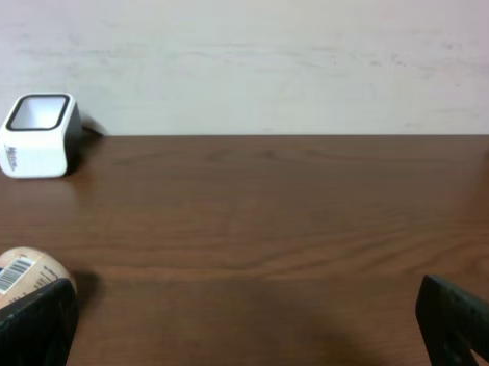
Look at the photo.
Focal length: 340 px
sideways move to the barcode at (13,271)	left 159 mm
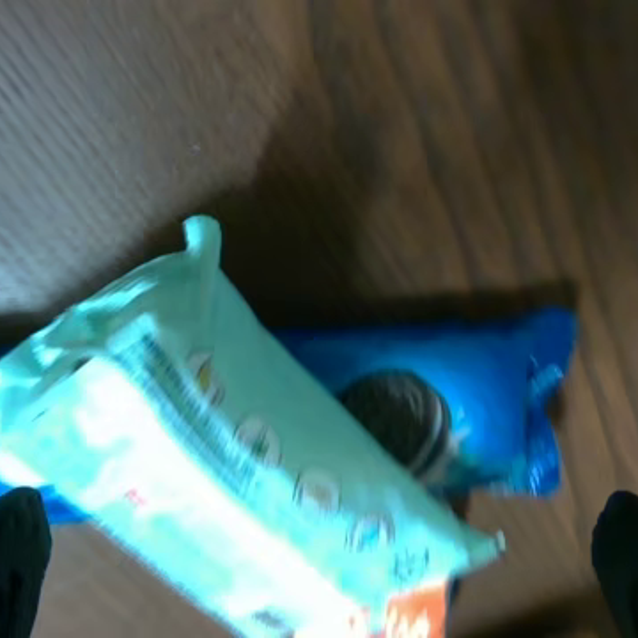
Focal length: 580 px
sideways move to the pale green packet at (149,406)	left 32 mm
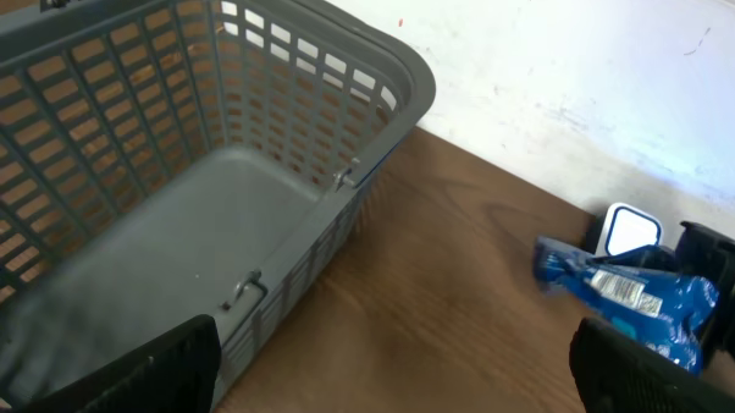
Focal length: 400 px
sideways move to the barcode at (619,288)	right 149 mm
